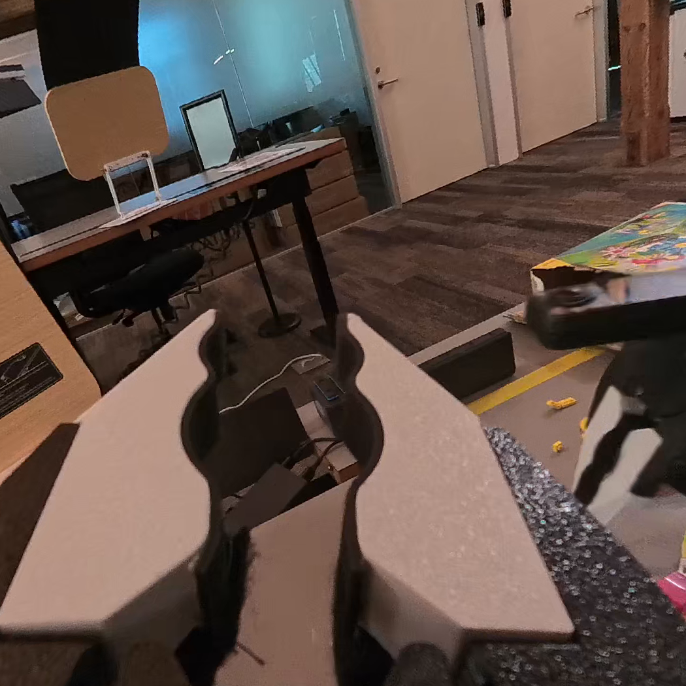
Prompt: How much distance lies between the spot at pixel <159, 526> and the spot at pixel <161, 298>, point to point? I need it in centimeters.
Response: 242.6 centimeters

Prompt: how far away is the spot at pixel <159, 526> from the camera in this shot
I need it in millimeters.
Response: 71 millimeters

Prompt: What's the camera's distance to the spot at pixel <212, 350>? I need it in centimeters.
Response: 11.5 centimeters

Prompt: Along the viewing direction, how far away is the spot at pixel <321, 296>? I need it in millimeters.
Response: 2295 millimeters

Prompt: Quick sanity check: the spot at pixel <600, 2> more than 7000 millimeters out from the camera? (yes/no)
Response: no

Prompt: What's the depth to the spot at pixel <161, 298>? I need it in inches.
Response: 92.1 inches

